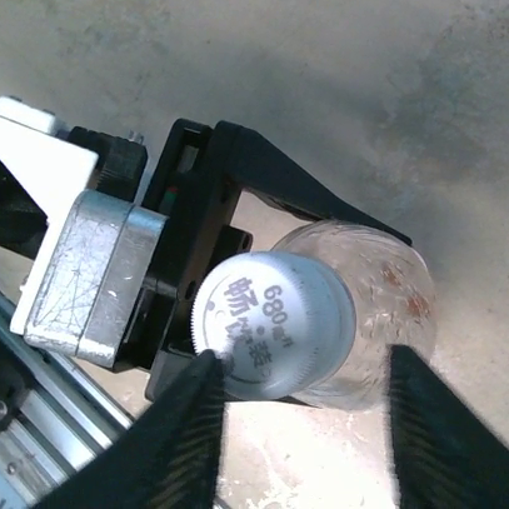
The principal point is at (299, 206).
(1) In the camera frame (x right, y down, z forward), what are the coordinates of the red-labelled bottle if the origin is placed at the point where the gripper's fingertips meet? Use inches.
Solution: (1.2, -0.1, 3.4)
